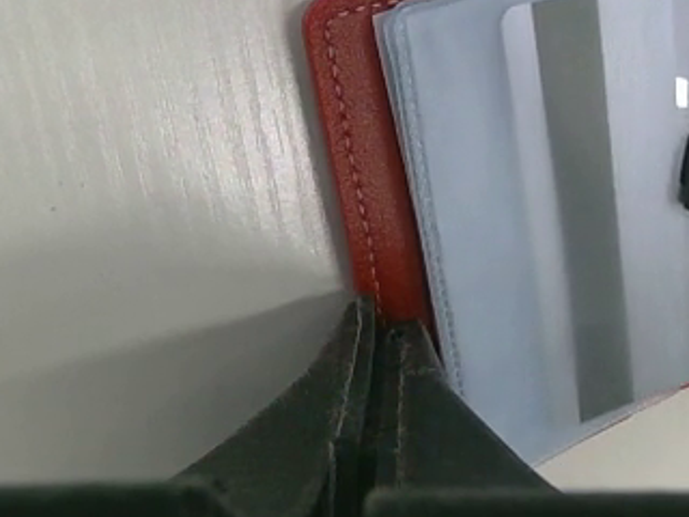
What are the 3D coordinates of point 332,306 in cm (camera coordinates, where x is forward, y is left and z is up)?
(14.9, 0.2, -0.8)

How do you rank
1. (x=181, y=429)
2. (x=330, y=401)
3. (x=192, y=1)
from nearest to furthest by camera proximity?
(x=330, y=401) → (x=192, y=1) → (x=181, y=429)

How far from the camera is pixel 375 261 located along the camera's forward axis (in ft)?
0.482

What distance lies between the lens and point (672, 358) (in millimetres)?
174

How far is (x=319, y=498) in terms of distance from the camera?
0.073 metres

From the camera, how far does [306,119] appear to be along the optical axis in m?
0.136

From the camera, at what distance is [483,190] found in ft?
0.479

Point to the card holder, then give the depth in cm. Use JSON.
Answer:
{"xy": [345, 115], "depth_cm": 13.7}

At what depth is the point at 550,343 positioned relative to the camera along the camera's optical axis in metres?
0.162

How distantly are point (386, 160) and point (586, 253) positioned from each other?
4.5cm

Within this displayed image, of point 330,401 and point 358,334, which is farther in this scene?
point 358,334

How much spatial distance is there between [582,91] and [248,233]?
63 millimetres

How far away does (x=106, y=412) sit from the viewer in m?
0.139

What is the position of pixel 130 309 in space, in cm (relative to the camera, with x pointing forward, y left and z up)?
(13.5, 3.3, -0.8)

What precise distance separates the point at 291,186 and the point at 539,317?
5.5 centimetres

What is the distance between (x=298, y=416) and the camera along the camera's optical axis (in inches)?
3.88

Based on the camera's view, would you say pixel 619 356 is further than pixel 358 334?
Yes
